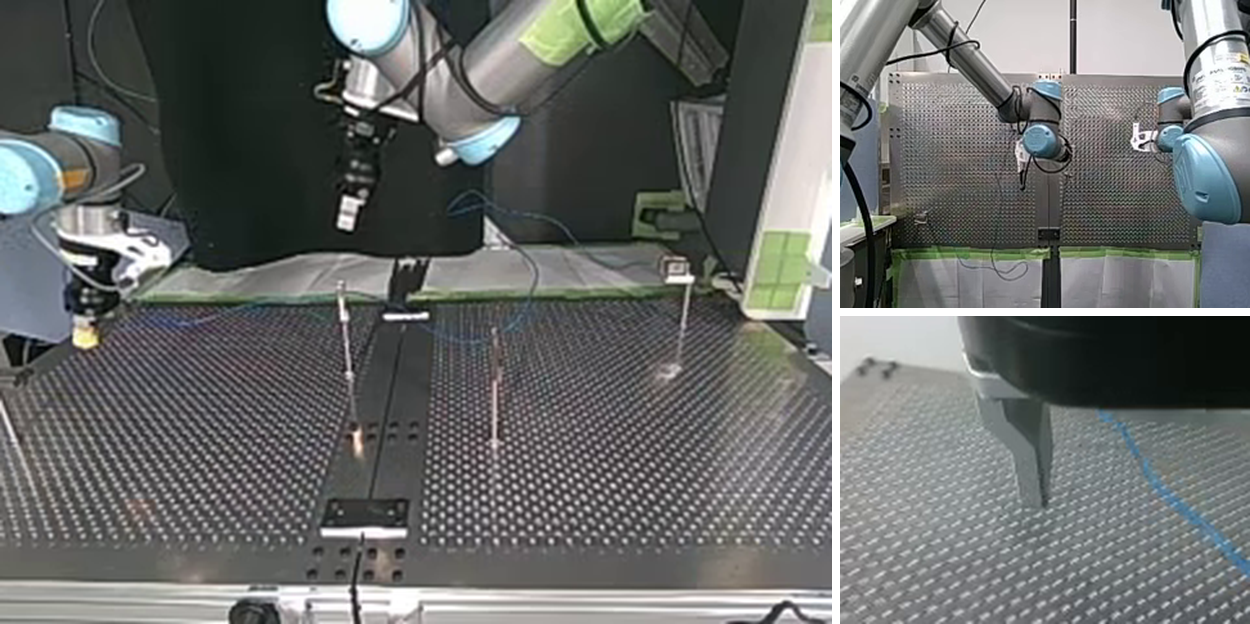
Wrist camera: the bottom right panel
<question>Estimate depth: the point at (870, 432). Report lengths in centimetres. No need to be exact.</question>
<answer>75 centimetres</answer>
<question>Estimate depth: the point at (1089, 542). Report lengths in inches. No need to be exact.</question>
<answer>24 inches</answer>
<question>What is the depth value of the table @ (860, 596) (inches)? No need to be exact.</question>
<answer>21 inches</answer>
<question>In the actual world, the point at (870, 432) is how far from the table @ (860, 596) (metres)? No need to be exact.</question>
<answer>0.26 metres</answer>
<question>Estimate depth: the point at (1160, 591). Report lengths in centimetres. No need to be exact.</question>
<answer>56 centimetres</answer>
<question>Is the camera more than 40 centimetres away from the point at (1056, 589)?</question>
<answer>Yes</answer>
